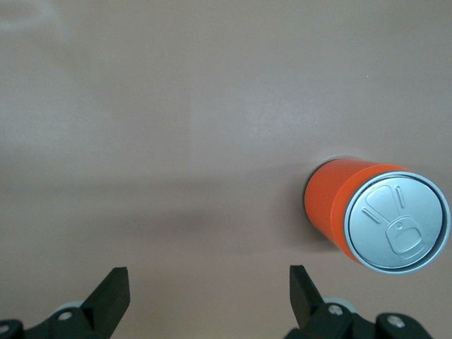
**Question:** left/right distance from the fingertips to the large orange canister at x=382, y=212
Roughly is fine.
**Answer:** right: 26 cm

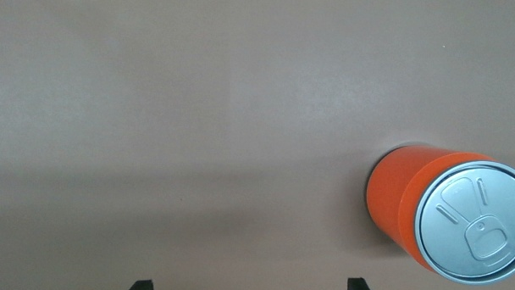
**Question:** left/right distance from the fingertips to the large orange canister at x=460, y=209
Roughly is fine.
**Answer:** right: 26 cm

